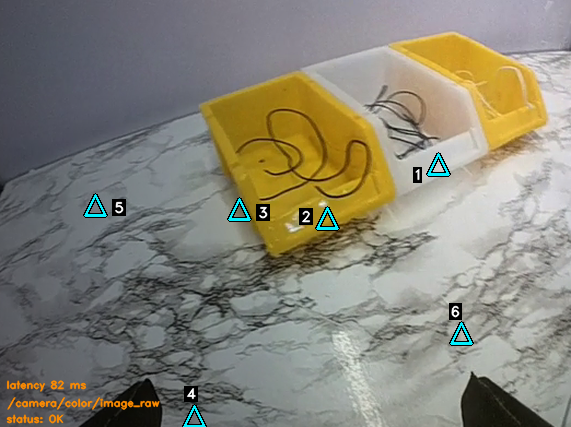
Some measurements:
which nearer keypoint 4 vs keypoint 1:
Keypoint 4
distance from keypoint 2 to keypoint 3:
108 mm
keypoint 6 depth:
241 mm
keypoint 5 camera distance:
411 mm
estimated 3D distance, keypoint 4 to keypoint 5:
288 mm
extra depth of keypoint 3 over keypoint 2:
72 mm
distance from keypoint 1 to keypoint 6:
156 mm
